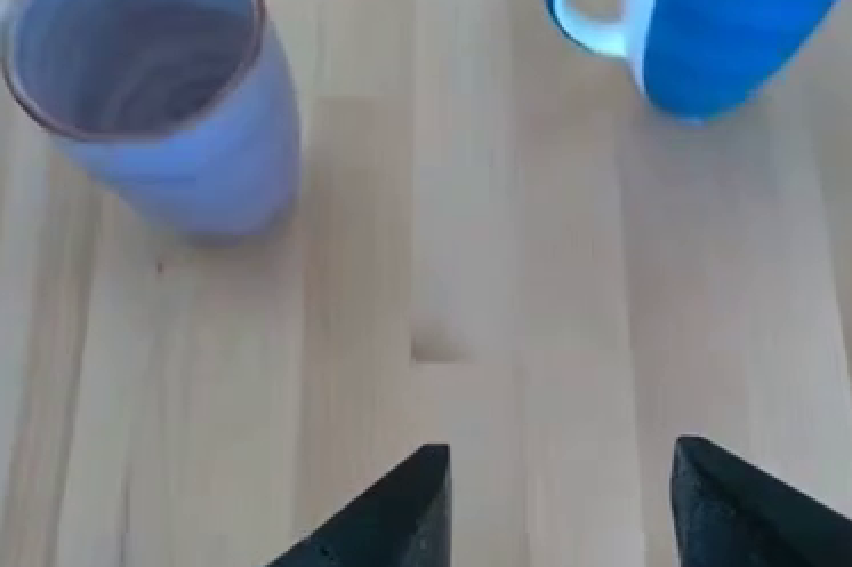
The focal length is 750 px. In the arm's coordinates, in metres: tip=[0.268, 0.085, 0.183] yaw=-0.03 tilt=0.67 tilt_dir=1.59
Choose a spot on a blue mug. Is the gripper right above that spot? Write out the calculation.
Blue mug: at (725, 12)
Going straight down, the gripper lands at: (537, 555)
Offset right in the image ≈ 0.070 m
Offset up in the image ≈ 0.182 m
Image right, in the arm's axes = (cos(yaw), sin(yaw)) = (cos(-0.03), sin(-0.03)) = (1.000, -0.030)
Image up, in the arm's axes = (-sin(yaw), cos(yaw)) = (0.030, 1.000)
Move = offset right · image right + offset up · image up = 0.070 · (1.000, -0.030) + 0.182 · (0.030, 1.000) = (0.075, 0.180) m
Goal = tip + move = (0.268, 0.085) + (0.075, 0.180) = (0.343, 0.265) m
Distance to move = √(0.075² + 0.180²) = 0.195 m
Lined up (within 0.02 m)? 0.195 ≥ 0.02, so no
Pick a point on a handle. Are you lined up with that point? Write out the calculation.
Handle: at (597, 35)
Going straight down, the gripper lands at: (537, 555)
Offset right in the image ≈ 0.027 m
Offset up in the image ≈ 0.201 m
Image right, in the arm's axes = (cos(yaw), sin(yaw)) = (cos(-0.03), sin(-0.03)) = (1.000, -0.030)
Image up, in the arm's axes = (-sin(yaw), cos(yaw)) = (0.030, 1.000)
Move = offset right · image right + offset up · image up = 0.027 · (1.000, -0.030) + 0.201 · (0.030, 1.000) = (0.033, 0.200) m
Goal = tip + move = (0.268, 0.085) + (0.033, 0.200) = (0.301, 0.285) m
Distance to move = √(0.033² + 0.200²) = 0.203 m
Lined up (within 0.02 m)? 0.203 ≥ 0.02, so no
